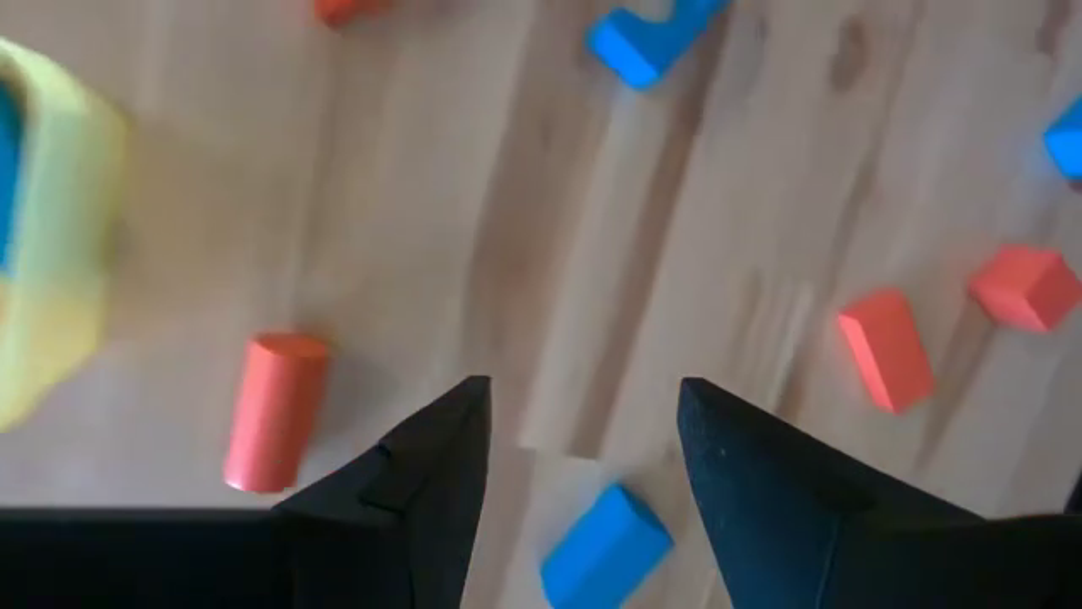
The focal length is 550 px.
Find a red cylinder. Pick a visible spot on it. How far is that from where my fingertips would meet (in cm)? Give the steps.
Where the fingertips would meet: pixel (596, 405), depth ≈ 11.0 cm
Red cylinder: pixel (276, 411), depth ≈ 21.3 cm
Forward = object depth - fingertip depth = 21.3 - 11.0 = 10.3 cm
Right of the fingertips ≈ -11.5 cm
Down from the fingertips ≈ 2.1 cm
Straight-line distance = √(forward² + right² + down²) = √(10.3² + (-11.5)² + 2.1²) = 15.6 cm
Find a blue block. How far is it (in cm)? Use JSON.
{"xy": [604, 542], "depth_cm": 25.4}
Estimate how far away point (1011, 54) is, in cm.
27.5
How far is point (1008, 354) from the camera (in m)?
0.31
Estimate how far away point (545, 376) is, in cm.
25.9
